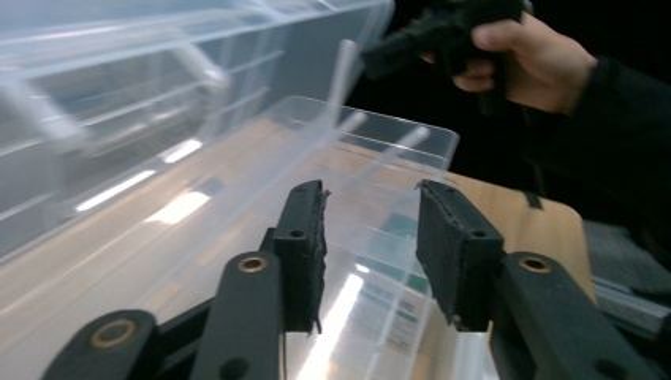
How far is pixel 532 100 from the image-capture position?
0.334 meters

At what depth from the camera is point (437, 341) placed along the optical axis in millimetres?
327

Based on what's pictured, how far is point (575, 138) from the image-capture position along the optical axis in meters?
0.312

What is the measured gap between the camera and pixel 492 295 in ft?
0.250

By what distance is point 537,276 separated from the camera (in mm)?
67

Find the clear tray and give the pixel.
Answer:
[159,238]

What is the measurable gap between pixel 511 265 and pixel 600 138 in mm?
310

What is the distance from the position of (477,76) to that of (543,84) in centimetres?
6.4

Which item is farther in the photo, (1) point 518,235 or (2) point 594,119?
(1) point 518,235

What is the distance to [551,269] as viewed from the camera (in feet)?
0.223

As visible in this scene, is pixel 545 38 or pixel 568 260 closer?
pixel 545 38

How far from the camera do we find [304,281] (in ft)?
0.251

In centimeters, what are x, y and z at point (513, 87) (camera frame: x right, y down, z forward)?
(17.3, -9.9, 33.3)

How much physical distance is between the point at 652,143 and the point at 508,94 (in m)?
0.121

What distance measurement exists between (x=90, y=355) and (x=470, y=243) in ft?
0.232

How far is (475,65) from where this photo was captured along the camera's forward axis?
0.305 metres

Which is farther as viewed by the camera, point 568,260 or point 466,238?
point 568,260

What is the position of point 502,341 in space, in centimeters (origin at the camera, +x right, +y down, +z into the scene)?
(3.5, 3.2, 7.2)
